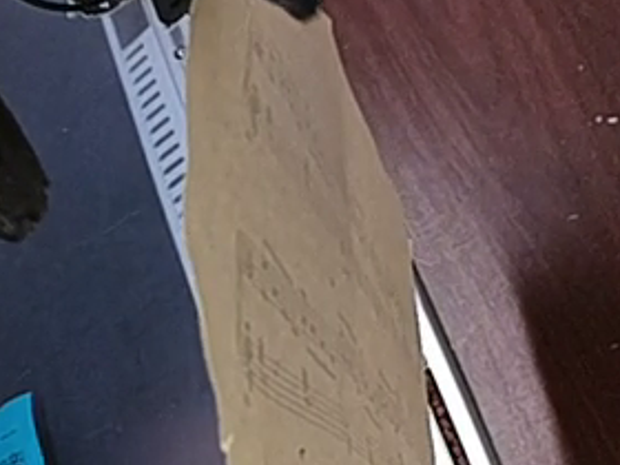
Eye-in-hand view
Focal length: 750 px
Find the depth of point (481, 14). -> Roughly 39.0 centimeters
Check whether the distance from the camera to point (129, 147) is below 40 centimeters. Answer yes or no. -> No
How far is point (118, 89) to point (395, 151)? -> Roughly 22.0 centimeters
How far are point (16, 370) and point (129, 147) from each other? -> Roughly 18.8 centimeters
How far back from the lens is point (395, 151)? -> Roughly 40.2 centimeters
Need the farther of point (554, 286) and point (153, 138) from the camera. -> Point (153, 138)
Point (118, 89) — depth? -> Roughly 51.4 centimeters
